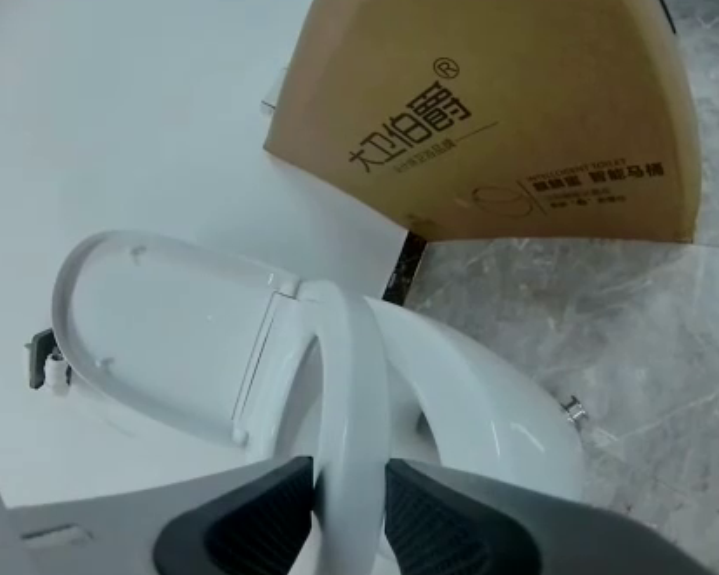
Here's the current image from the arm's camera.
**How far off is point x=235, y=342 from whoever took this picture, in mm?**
500mm

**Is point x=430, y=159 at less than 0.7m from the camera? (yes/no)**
Yes

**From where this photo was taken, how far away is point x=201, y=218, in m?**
0.679m

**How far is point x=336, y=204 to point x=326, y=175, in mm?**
114mm

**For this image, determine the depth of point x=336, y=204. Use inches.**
33.5in

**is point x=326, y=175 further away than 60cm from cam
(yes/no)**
Yes

